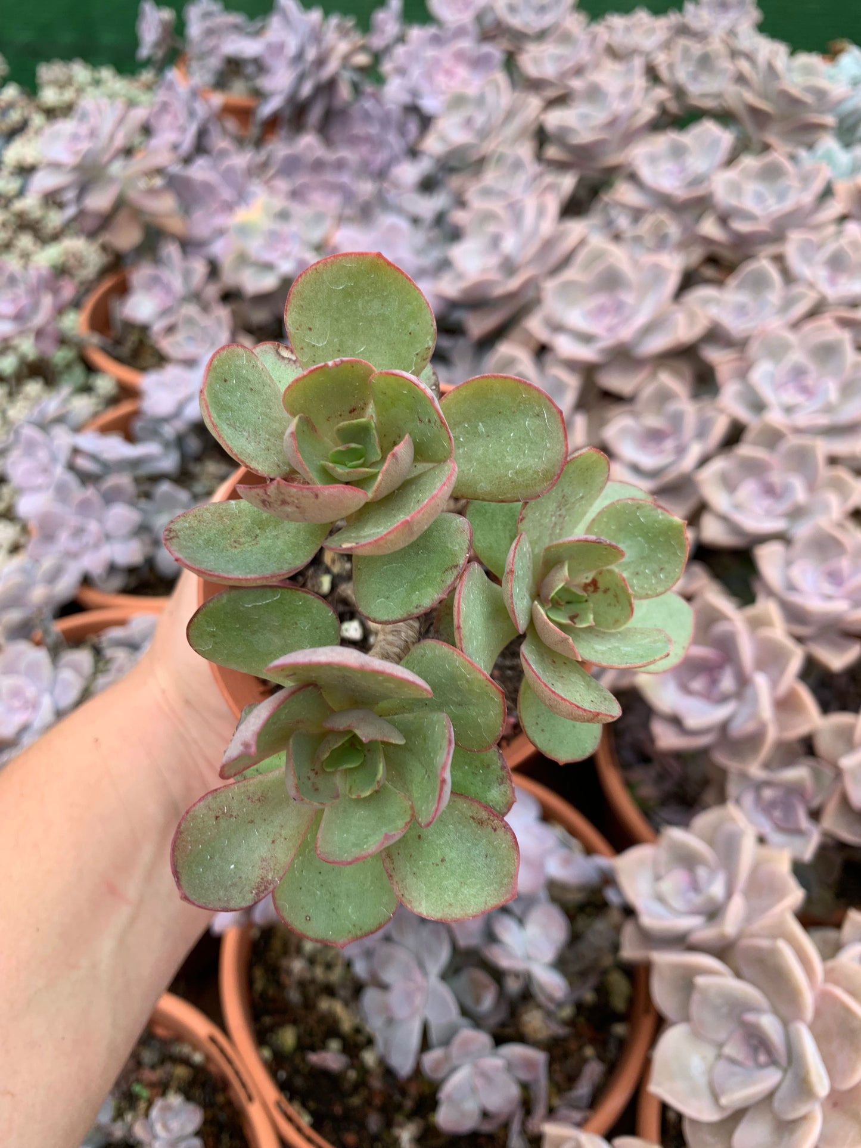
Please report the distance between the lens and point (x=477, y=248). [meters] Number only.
0.560
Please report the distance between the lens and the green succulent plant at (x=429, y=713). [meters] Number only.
0.237
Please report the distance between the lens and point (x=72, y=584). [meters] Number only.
0.545
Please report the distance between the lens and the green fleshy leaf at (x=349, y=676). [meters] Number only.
0.224
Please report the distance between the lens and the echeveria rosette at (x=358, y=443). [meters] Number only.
0.256
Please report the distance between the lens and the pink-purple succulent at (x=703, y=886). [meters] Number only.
0.400
